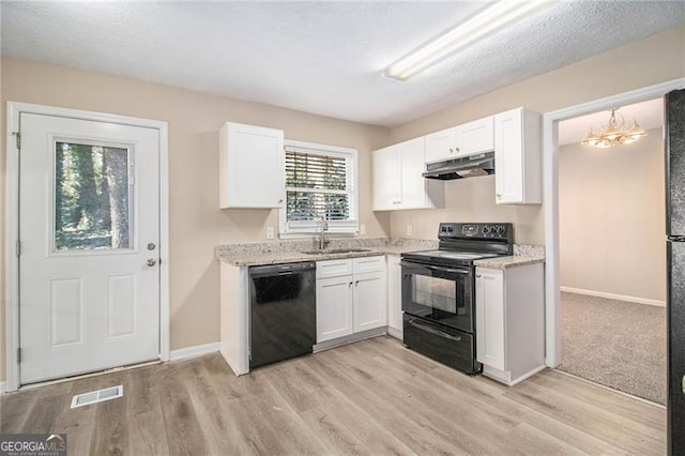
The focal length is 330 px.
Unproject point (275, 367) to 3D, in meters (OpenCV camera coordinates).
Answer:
(-0.59, 1.23, 2.89)

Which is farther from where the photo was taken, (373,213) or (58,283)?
(373,213)

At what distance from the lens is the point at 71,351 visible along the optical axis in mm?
2678

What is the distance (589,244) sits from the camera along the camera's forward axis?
5.48 metres

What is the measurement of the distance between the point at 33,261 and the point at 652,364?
512cm

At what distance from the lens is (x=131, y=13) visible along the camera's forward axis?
2.02 metres

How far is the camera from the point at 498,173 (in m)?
2.91

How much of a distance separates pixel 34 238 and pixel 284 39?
2.44 metres

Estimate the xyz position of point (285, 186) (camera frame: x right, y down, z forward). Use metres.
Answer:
(-0.63, -0.45, 3.61)

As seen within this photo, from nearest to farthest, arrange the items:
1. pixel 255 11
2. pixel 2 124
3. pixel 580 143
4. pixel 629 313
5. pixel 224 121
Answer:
pixel 255 11 < pixel 2 124 < pixel 224 121 < pixel 629 313 < pixel 580 143

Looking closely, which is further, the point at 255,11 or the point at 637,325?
the point at 637,325

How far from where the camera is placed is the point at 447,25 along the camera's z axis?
2168 millimetres

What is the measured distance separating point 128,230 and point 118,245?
0.15 m

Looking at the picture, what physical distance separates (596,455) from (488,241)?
1.83m

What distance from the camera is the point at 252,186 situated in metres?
3.17

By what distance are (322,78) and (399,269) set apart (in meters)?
2.01

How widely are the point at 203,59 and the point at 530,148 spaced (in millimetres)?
2762

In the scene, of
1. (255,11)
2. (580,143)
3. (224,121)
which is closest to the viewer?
(255,11)

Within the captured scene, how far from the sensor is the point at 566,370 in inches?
109

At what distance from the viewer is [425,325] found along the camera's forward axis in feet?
10.2

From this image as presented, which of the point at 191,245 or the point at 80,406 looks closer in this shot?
the point at 80,406

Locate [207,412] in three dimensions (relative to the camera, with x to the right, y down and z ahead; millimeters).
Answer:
(-910, 1241, 2217)

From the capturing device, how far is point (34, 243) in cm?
256
